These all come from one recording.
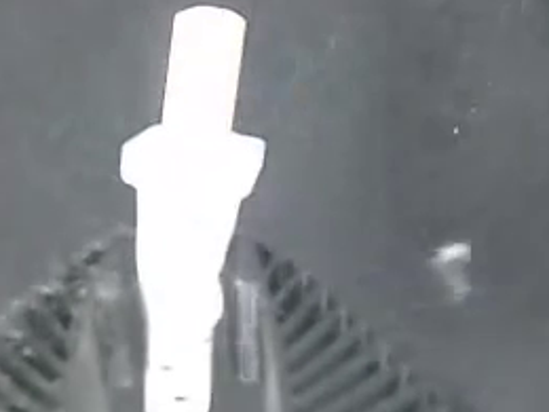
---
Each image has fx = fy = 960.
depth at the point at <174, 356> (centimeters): 12.3
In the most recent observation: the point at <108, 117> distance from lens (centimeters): 17.8
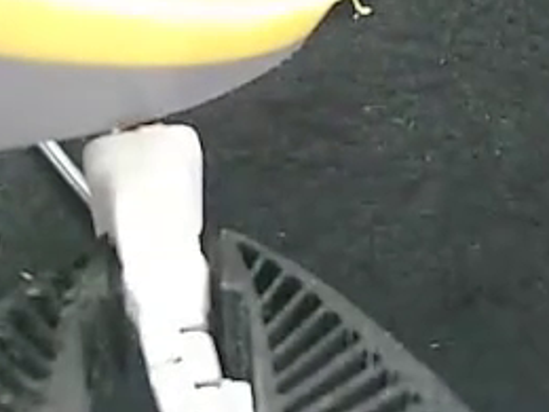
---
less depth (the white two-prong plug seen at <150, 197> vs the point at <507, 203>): white two-prong plug seen at <150, 197>
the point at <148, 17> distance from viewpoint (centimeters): 10.4
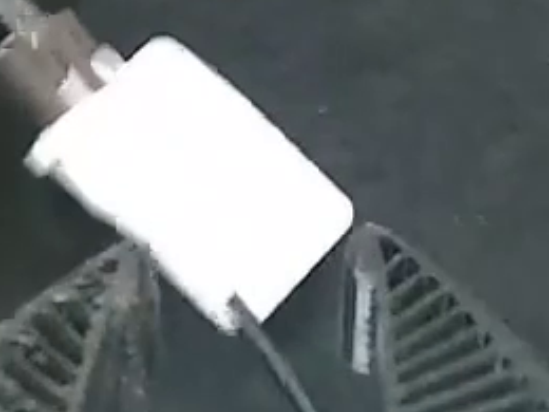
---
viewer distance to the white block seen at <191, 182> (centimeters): 16.8
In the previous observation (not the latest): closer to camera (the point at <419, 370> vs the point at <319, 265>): point at <419, 370>
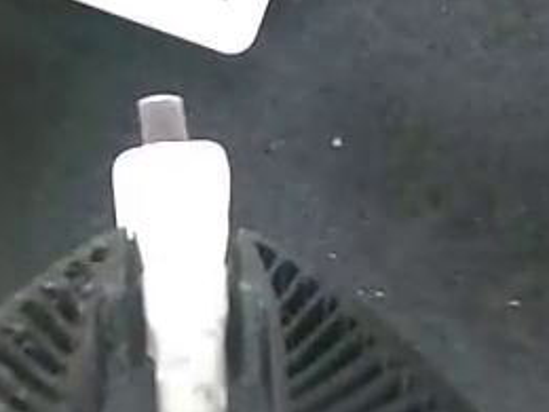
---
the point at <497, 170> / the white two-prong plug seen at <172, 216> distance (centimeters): 7.7
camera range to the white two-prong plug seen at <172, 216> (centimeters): 12.7
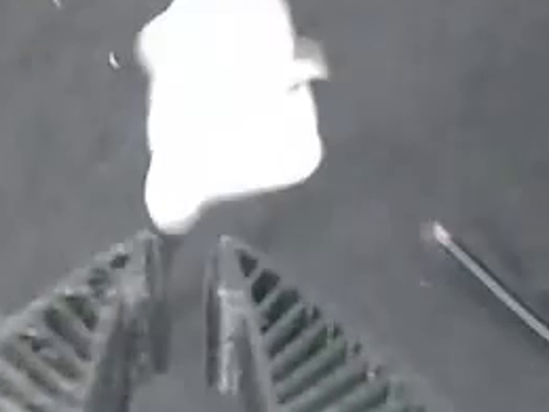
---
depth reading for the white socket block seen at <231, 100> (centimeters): 25.3
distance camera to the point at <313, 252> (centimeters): 25.7
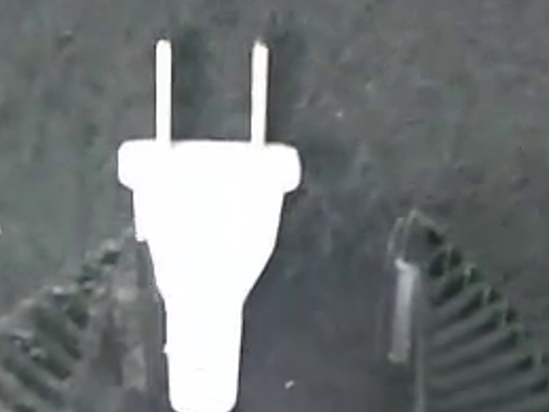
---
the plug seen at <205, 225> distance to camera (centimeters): 12.1
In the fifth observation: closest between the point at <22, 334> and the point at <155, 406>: point at <22, 334>
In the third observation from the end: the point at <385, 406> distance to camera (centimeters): 9.9
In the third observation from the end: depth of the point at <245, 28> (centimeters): 15.4
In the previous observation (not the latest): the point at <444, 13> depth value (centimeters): 25.3
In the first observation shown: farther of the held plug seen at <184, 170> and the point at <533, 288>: point at <533, 288>
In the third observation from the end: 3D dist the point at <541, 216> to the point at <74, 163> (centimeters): 8.9
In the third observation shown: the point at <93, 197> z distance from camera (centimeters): 16.7
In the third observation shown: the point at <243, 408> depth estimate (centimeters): 17.7
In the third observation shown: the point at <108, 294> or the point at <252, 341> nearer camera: point at <108, 294>
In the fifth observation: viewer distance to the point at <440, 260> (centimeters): 25.8
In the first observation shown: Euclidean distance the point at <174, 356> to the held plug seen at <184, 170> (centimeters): 2.5
